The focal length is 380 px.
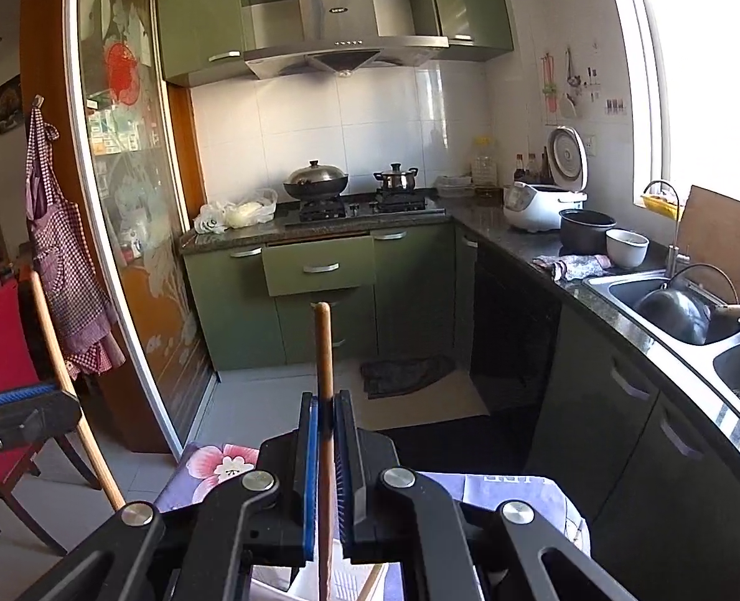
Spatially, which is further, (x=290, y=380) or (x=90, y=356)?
(x=290, y=380)

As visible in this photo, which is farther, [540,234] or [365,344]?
[365,344]

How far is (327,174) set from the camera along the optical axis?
5.813 feet

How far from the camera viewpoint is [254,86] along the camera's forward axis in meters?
1.85

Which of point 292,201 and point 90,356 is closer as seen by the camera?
point 90,356

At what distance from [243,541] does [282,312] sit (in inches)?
70.28

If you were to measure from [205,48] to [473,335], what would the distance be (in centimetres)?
183.6

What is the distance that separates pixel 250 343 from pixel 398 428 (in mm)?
845

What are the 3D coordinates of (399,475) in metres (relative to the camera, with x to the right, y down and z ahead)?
(0.008, 0.042, 0.085)

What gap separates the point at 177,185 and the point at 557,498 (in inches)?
76.01

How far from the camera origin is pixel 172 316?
152.6cm

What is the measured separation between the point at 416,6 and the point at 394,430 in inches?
86.63

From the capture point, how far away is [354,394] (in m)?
1.87

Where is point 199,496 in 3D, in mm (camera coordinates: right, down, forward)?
(-251, 298, 485)

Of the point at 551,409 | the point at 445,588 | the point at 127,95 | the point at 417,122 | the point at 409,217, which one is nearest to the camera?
the point at 445,588

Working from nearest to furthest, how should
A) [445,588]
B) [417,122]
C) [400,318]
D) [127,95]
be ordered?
1. [445,588]
2. [127,95]
3. [400,318]
4. [417,122]

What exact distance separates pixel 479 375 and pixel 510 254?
66.3cm

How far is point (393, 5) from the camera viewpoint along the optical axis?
1.74 m

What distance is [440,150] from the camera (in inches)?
84.46

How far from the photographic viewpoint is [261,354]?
6.255ft

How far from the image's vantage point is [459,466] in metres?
1.37

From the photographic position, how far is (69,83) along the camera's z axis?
75.2cm

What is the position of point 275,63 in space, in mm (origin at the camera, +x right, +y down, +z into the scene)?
(-411, -1137, 1533)
